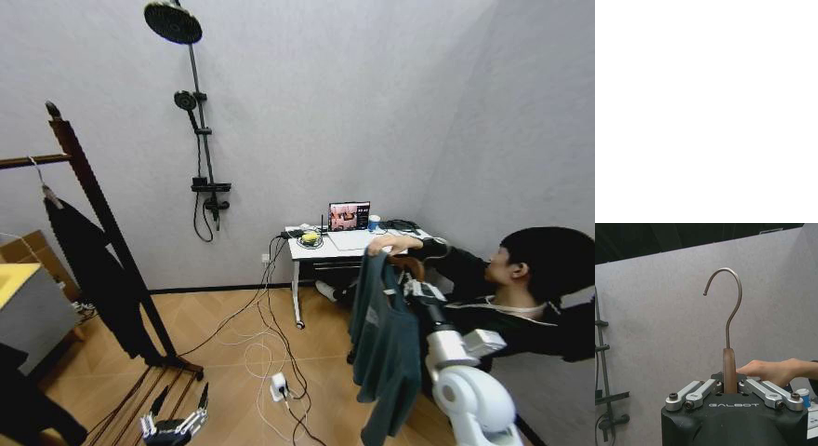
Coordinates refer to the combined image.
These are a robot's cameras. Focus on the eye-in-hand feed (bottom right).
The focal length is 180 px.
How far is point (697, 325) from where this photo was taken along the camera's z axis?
1440 mm

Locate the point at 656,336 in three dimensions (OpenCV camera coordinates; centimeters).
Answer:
(-37.8, 1.3, 143.5)

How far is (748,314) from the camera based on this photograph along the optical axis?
4.735 ft

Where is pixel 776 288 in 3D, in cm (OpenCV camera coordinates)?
(58.1, -38.0, 147.4)

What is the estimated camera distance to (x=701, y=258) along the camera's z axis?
1543mm

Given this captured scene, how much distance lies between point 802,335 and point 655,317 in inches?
46.27

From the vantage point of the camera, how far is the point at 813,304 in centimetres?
144.0

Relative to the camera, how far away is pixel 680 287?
1502 mm

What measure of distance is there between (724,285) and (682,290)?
0.350 m

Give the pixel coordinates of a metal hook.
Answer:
(740, 296)

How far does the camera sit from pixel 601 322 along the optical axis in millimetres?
1397

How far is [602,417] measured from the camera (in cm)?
131.1

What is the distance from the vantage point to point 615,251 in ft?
14.028

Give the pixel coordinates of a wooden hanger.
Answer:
(729,371)

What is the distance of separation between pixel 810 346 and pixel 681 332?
1.019 meters

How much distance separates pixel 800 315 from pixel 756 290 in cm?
41.1
